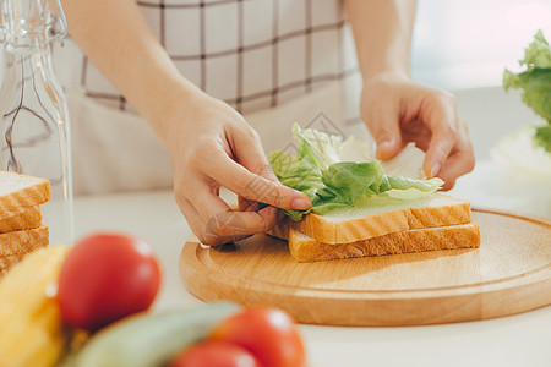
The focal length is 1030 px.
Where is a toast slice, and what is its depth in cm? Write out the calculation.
Location: (385, 242)
Opposite edges: (289, 250), (478, 235)
Size in the image = sqrt((478 - 289)^2 + (250 - 235)^2) = 190 px
Physical size: about 12.2 cm
Distance from the camera = focal length * physical size / size in the image = 1030 * 12.2 / 190 = 66.1 cm
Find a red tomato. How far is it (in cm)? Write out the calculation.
Location: (107, 280)
Opposite edges: (60, 308), (152, 252)
Size in the image = sqrt((152 - 60)^2 + (308 - 252)^2) = 108 px
Physical size: about 4.6 cm
Distance from the camera = focal length * physical size / size in the image = 1030 * 4.6 / 108 = 43.9 cm
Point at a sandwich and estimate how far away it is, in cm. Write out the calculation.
Location: (366, 203)
Opposite edges: (276, 174), (479, 230)
Size in the image = sqrt((479 - 276)^2 + (230 - 174)^2) = 211 px
Physical size: about 13.8 cm
Distance from the camera = focal length * physical size / size in the image = 1030 * 13.8 / 211 = 67.4 cm
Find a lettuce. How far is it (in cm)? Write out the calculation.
Location: (339, 174)
Opposite edges: (268, 159), (434, 191)
Size in the image = sqrt((434 - 268)^2 + (191 - 159)^2) = 169 px
Physical size: about 11.2 cm
Distance from the camera = focal length * physical size / size in the image = 1030 * 11.2 / 169 = 68.3 cm
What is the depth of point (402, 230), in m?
0.67
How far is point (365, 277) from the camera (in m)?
0.62
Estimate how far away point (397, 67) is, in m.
0.87
